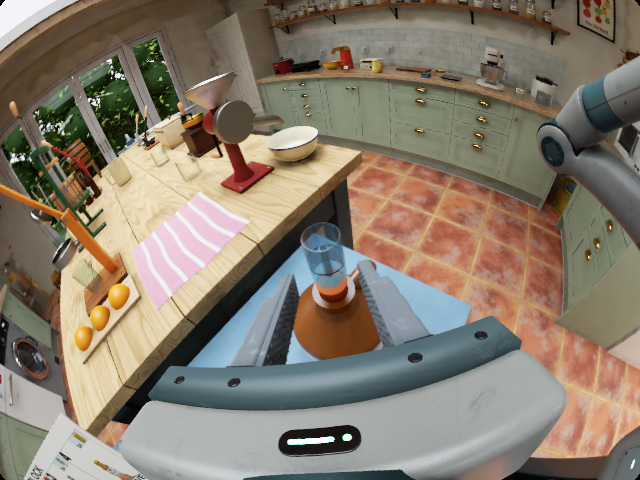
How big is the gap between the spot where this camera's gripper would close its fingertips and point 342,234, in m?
0.700

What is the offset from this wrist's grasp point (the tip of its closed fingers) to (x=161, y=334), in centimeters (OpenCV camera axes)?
(-32.4, 15.4, 17.3)

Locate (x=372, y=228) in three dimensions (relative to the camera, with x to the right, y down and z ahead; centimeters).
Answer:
(38.5, -8.4, 172.1)

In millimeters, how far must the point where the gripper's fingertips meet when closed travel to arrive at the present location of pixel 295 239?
491

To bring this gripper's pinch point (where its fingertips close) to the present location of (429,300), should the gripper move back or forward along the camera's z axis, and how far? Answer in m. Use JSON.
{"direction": "forward", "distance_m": 0.257}

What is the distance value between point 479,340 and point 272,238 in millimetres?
504

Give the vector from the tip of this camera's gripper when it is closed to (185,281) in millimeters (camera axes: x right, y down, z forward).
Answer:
(-301, 56, 255)

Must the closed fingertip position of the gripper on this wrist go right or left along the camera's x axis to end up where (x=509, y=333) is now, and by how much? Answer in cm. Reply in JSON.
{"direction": "right", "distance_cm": 5.5}

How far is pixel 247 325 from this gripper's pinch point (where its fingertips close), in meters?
0.368

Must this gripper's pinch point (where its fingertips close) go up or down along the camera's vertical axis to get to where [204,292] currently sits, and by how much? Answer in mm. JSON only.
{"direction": "down", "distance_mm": 71}

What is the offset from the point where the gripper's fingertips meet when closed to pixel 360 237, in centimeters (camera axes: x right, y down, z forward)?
(28.1, -5.3, 147.6)

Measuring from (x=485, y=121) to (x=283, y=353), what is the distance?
2.089 m

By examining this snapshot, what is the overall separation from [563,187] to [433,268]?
164.8 cm

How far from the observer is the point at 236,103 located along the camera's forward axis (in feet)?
1.622

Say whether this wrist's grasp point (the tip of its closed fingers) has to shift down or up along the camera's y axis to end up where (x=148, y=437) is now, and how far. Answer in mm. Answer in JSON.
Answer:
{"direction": "down", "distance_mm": 21}

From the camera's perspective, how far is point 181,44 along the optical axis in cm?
229.2

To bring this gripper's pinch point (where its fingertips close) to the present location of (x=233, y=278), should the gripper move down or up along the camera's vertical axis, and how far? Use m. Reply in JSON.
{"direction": "down", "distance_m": 0.047}

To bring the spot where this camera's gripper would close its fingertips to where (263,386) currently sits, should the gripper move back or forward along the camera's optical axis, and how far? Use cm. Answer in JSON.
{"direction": "back", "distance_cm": 14.2}

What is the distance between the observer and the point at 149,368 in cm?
35.4

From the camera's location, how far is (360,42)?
6.574ft
